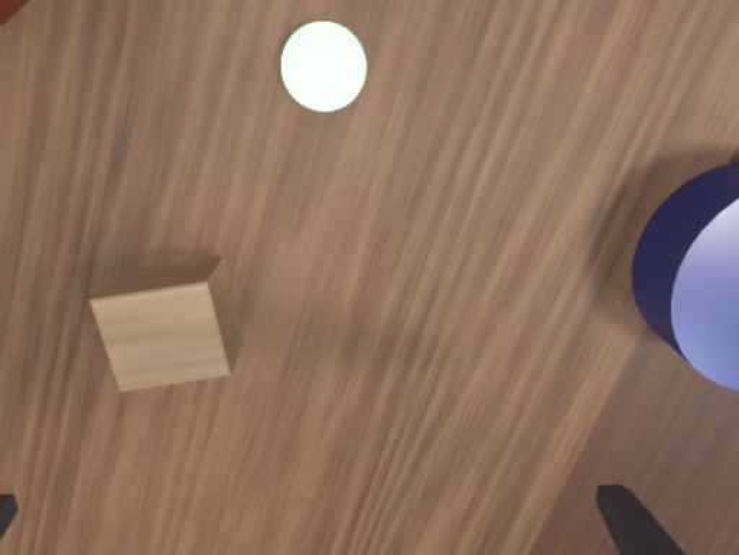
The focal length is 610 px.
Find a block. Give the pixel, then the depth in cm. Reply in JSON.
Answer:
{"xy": [169, 324], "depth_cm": 13.2}

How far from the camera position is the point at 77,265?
147mm

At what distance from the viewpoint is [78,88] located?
0.134 metres

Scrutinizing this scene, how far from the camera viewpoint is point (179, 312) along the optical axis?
132 millimetres

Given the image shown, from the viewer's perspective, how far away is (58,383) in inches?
6.21

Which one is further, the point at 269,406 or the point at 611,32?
the point at 269,406

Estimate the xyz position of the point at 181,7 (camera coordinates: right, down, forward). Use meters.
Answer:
(-0.040, -0.057, 0.129)

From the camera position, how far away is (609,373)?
0.161 metres

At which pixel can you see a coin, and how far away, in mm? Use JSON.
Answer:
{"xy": [324, 65], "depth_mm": 132}

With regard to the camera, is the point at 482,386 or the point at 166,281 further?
the point at 482,386

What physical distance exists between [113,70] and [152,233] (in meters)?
0.037

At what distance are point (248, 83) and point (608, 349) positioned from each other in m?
0.110

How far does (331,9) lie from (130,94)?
0.157 feet

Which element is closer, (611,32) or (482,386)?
(611,32)

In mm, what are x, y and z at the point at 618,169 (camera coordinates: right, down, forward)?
(58, -25, 143)

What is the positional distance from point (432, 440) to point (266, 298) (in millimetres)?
60

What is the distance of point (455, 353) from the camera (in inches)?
6.22

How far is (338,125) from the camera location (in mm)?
138

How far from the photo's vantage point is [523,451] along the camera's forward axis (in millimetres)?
169
